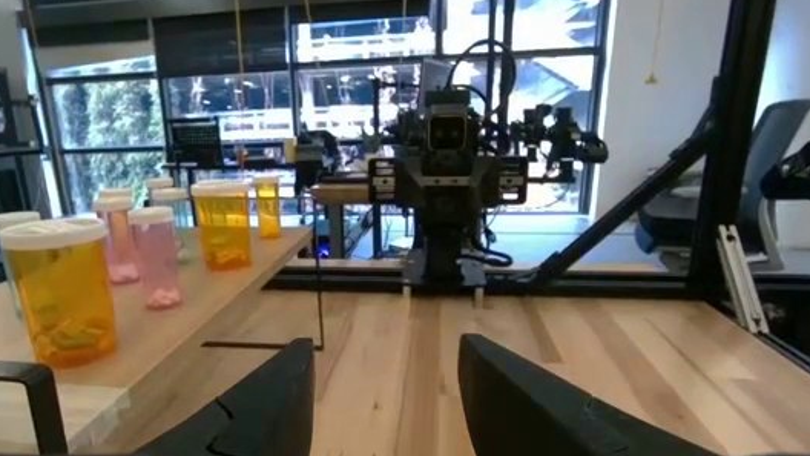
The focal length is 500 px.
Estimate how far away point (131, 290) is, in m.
0.357
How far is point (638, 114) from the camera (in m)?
4.231
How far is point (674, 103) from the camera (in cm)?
415.0
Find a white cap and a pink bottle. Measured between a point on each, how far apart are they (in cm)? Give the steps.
White cap: at (52, 234), depth ~ 22.3 cm
Pink bottle: at (152, 220), depth ~ 33.7 cm
Gap across the image ~ 1.8 cm
Depth gap = 33.7 - 22.3 = 11.4 cm
Total distance = sqrt(gap across the image**2 + depth gap**2) = sqrt(1.8**2 + 11.4**2) = 11.5 cm
